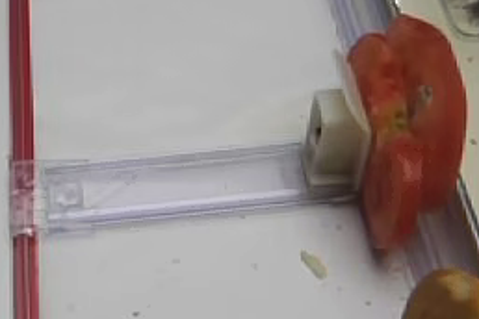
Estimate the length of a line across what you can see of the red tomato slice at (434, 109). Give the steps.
True size ~ 7.6 cm
Edge pixels: (415, 17), (452, 193)
Size in pixels = sqrt((452 - 415)**2 + (193 - 17)**2) = 180 px
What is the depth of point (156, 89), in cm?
44.2
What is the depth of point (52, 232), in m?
0.40
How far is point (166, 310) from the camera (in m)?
0.38
